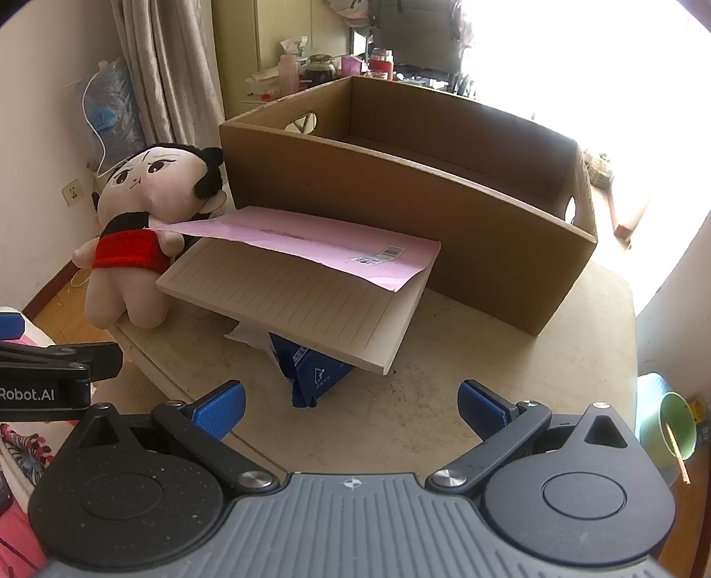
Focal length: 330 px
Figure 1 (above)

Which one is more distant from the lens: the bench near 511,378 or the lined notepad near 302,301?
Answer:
The bench.
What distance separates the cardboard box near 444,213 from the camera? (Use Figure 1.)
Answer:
9.8 inches.
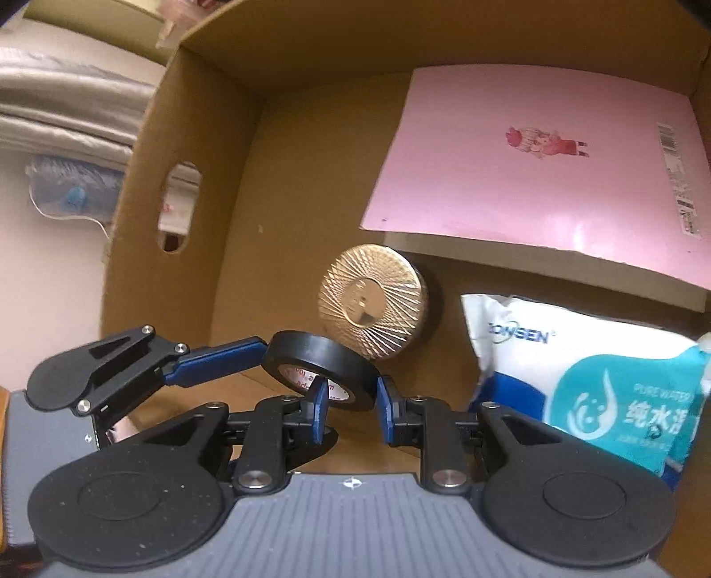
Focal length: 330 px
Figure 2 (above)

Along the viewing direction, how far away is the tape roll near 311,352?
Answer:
4.9 inches.
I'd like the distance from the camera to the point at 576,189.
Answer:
4.8 inches.
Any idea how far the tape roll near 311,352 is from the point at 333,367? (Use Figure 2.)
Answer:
0.4 inches.
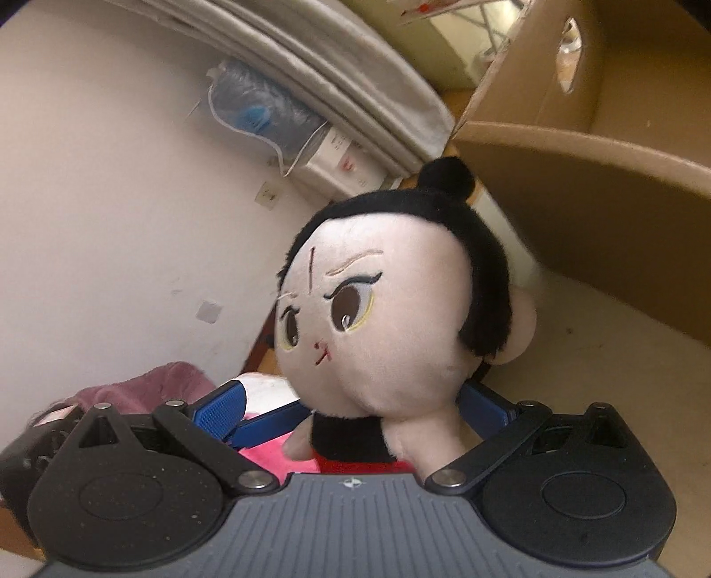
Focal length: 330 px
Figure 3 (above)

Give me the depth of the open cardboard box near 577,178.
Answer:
3.4 inches.
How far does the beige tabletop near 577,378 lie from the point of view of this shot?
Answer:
6.0 inches.
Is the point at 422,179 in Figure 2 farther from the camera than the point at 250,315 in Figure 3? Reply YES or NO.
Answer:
NO.
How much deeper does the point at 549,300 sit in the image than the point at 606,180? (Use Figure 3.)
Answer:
4.1 inches.
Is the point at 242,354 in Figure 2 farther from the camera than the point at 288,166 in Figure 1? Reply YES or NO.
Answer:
NO.
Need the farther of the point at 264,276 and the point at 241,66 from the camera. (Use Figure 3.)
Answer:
The point at 264,276.
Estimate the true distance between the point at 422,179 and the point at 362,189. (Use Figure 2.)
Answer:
2.6 inches.
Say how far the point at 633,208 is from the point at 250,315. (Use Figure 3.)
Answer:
54.4 inches.
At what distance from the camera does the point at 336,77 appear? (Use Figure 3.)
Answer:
30.8 inches.
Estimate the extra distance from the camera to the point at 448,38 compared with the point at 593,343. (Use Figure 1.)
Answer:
29.0 inches.
